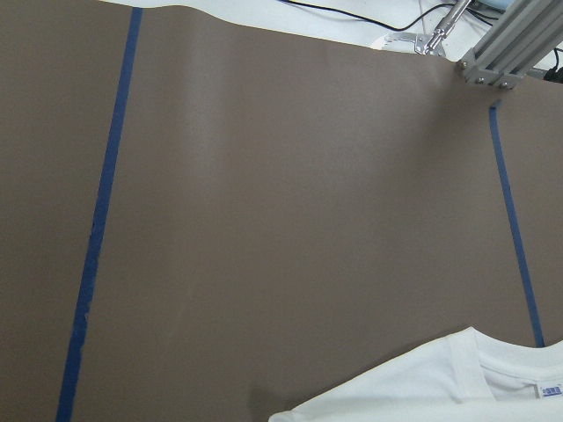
- the spot at pixel (179, 272) distance from lens: 32.9 centimeters
- the spot at pixel (394, 192) to the spot at pixel (136, 328) straight line: 26.2 centimeters
- dist the spot at pixel (221, 60) to the spot at pixel (274, 264): 21.5 centimeters
- the spot at pixel (320, 181) depth estimate: 38.8 centimeters
- straight-line distance the spot at pixel (486, 359) to the spot at pixel (320, 181): 21.5 centimeters
- measured depth of the spot at pixel (486, 359): 35.7 centimeters
- depth difference (the spot at pixel (394, 192) farther than the spot at pixel (136, 328)): 9.5 centimeters
